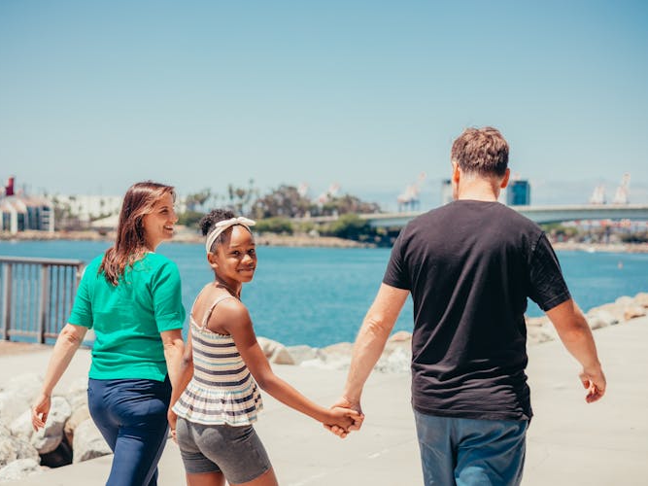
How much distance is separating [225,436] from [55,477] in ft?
9.30

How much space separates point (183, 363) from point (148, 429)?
340 mm

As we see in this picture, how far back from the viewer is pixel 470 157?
3139 millimetres

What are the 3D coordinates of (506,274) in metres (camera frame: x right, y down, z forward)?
(0.64, 0.11, 2.95)

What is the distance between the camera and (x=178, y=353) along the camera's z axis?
3379 millimetres

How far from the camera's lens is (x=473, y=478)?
2955mm

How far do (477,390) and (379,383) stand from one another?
6.00m

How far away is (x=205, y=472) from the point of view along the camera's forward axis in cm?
324

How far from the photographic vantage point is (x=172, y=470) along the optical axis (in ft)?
18.6

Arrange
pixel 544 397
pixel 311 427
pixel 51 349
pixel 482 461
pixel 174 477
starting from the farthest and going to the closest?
1. pixel 51 349
2. pixel 544 397
3. pixel 311 427
4. pixel 174 477
5. pixel 482 461

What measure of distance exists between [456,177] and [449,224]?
0.98ft

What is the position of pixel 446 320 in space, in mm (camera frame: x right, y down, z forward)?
(436, 275, 2981)

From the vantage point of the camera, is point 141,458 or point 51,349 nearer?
point 141,458

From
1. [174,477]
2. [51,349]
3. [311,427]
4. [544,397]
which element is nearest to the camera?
[174,477]

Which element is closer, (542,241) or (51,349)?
(542,241)

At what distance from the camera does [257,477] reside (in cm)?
317

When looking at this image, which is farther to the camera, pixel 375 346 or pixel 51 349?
pixel 51 349

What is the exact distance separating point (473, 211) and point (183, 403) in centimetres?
131

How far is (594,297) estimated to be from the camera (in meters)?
60.0

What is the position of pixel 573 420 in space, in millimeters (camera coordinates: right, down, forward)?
(2143, 1522, 7189)

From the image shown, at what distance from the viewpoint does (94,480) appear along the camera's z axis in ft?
17.8

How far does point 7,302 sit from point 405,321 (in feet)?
98.0

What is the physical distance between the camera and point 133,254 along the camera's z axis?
355 centimetres
